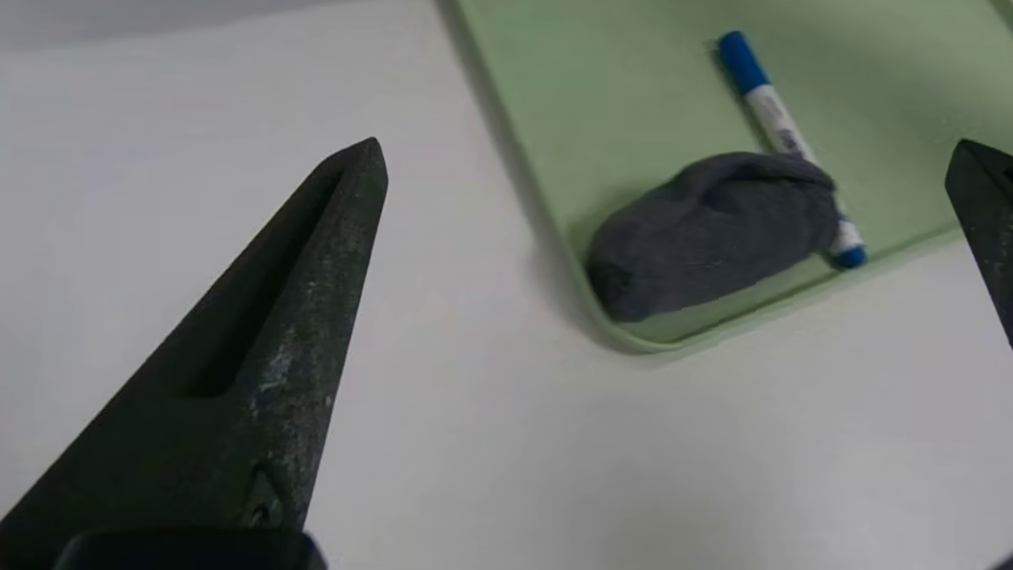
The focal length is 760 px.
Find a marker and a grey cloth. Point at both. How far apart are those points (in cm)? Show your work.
Marker: pixel (847, 251), depth ≈ 37.8 cm
Grey cloth: pixel (728, 226), depth ≈ 32.6 cm
Difference in the image plane ≈ 7.1 cm
Depth difference = 37.8 - 32.6 = 5.2 cm
Distance = √(difference in the image plane² + depth difference²) = √(7.1² + 5.2²) = 8.8 cm
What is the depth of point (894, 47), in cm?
47.8
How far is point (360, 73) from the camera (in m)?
0.365
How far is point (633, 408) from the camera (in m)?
0.328
